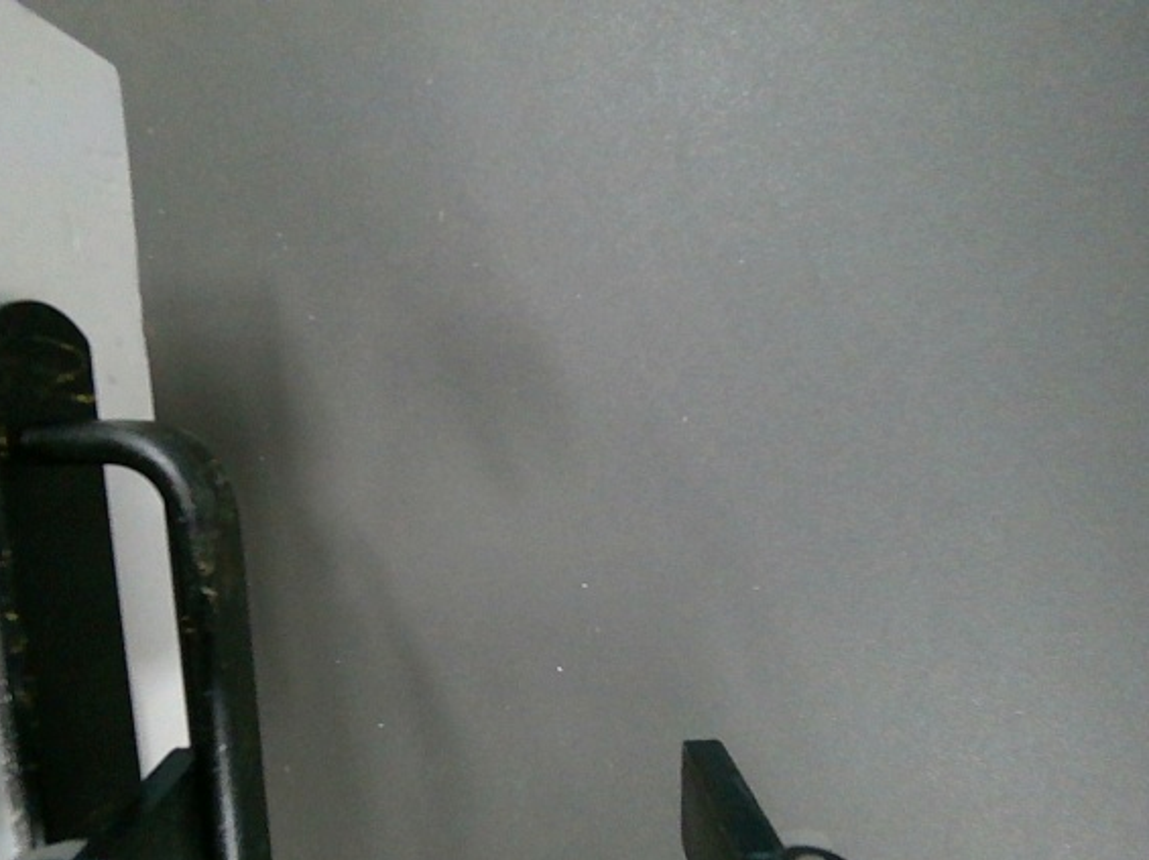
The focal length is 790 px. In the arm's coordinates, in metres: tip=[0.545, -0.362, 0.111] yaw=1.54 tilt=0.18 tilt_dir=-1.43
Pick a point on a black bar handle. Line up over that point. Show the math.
Black bar handle: pixel (214, 671)
Going straight down, the gripper lands at: (536, 628)
Offset right in the picture ≈ -0.029 m
Offset up in the picture ≈ 0.038 m, ignoring height (the point only appears below the landing spot because of the viewpoint)
Picture right, in the arm's axes = (cos(yaw), sin(yaw)) = (cos(1.54), sin(1.54)) = (0.031, 1.000)
Picture up, in the arm's axes = (-sin(yaw), cos(yaw)) = (-1.000, 0.031)
Move = offset right × picture right + offset up × picture up = -0.029 × (0.031, 1.000) + 0.038 × (-1.000, 0.031) = (-0.039, -0.028) m
Goal = tip + move = (0.545, -0.362) + (-0.039, -0.028) = (0.506, -0.390) m
Distance to move = √((-0.039)² + (-0.028)²) = 0.048 m
Lined up already (within 0.02 m)? 0.048 ≥ 0.02, so no
